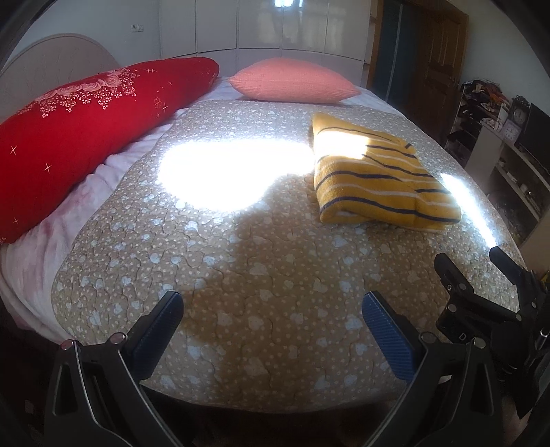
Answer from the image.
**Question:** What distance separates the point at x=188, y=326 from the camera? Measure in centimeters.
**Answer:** Maybe 15.8 centimeters.

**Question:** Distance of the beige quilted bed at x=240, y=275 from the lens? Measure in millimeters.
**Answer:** Close to 199 millimeters.

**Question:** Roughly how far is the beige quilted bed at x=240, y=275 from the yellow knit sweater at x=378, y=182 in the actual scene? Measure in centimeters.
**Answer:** Around 18.8 centimeters.

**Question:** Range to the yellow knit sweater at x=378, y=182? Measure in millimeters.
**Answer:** I'd estimate 225 millimeters.

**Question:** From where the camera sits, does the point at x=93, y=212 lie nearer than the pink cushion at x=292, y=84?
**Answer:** Yep

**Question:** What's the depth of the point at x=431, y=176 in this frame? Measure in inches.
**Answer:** 9.5 inches, roughly.

